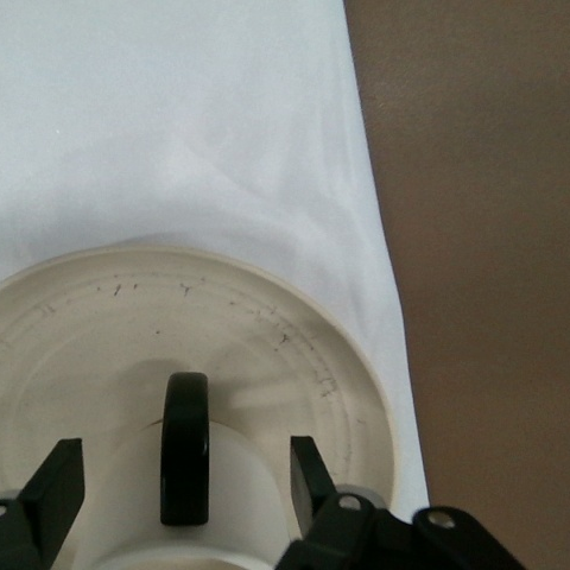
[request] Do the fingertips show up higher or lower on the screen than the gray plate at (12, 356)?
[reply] Lower.
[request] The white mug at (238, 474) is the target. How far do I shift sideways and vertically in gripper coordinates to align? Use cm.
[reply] Right: 2.0 cm; down: 2.4 cm.
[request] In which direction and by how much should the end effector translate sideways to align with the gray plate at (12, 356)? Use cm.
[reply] Left: 8.6 cm.
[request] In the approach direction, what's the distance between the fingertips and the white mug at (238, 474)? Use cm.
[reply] 2.9 cm.
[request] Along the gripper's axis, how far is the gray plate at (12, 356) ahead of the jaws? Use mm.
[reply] 58 mm.
